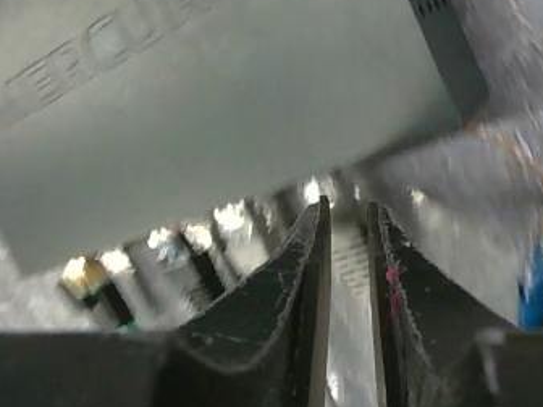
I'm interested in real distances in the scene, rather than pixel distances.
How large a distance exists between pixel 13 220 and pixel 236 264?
77 mm

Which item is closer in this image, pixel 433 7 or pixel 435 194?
pixel 433 7

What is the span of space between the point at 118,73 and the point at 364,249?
7.9 centimetres

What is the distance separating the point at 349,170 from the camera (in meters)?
0.167

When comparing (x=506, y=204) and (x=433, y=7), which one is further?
(x=506, y=204)

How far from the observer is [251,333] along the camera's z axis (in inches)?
3.15

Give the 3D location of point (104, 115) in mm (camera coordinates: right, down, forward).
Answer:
(-43, -23, 171)

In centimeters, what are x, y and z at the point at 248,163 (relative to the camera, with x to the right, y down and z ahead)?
(-0.5, -1.0, 15.2)

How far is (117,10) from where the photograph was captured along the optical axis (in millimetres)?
155

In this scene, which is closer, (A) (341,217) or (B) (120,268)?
(A) (341,217)

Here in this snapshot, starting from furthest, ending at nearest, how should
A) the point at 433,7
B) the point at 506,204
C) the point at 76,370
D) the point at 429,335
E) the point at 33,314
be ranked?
1. the point at 33,314
2. the point at 506,204
3. the point at 433,7
4. the point at 429,335
5. the point at 76,370

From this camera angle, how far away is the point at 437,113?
0.400 ft

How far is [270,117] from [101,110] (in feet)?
0.173

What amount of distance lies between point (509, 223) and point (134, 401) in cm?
13.2

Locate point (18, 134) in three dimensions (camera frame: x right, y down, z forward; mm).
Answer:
(-73, -20, 193)

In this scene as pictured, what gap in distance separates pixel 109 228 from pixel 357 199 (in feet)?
0.234

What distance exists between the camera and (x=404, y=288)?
9.4 cm

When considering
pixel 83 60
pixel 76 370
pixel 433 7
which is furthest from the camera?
pixel 83 60

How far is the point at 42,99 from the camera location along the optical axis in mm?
182

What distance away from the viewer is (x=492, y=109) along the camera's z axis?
141mm

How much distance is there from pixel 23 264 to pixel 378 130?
13.6 centimetres

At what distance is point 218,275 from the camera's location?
0.198 m

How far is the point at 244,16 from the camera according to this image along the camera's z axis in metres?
0.137
